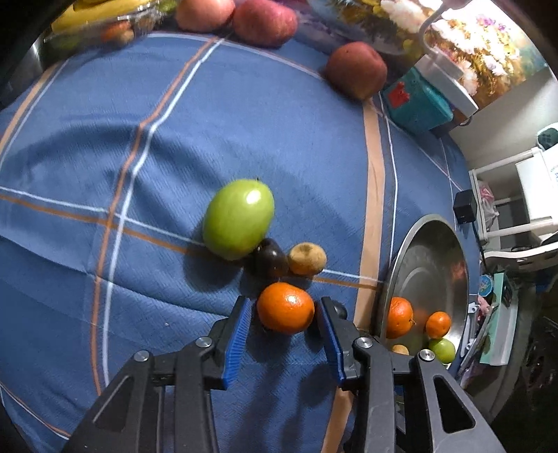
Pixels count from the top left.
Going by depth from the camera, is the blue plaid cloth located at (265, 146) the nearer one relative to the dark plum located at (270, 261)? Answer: Nope.
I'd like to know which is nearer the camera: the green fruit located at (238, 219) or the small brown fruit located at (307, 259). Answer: The green fruit.
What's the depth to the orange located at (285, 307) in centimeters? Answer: 12.4 centimetres.
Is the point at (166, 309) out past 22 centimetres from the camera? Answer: Nope.
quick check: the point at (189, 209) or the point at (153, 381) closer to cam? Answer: The point at (153, 381).
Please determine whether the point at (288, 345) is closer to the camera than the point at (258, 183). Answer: Nope.
